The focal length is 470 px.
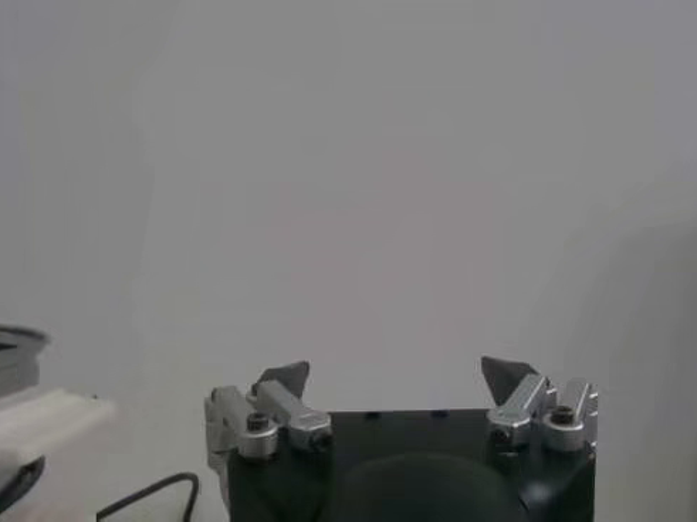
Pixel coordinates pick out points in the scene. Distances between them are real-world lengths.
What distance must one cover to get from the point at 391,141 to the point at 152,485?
1.451 ft

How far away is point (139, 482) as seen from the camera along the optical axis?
49.6cm

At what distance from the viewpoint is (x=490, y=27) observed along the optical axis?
1.778 feet

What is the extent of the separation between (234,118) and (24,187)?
0.23 metres

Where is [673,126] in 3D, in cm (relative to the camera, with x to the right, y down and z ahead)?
(40.8, -16.8, 55.4)

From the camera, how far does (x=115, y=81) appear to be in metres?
0.52

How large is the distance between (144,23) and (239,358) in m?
0.37

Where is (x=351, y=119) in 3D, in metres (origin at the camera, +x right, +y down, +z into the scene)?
(0.004, -0.157, 0.525)

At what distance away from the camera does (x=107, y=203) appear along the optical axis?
0.51m

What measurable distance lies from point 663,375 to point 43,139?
751mm

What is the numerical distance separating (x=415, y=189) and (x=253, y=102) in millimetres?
200

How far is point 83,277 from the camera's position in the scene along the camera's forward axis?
51.0cm

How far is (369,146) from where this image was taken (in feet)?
1.72

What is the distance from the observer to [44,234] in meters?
0.51

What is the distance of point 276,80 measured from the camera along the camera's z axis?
522mm

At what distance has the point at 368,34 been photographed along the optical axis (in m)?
0.53

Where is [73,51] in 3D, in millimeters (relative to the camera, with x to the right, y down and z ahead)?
(-289, -221, 518)

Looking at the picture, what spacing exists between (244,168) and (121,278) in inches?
6.87
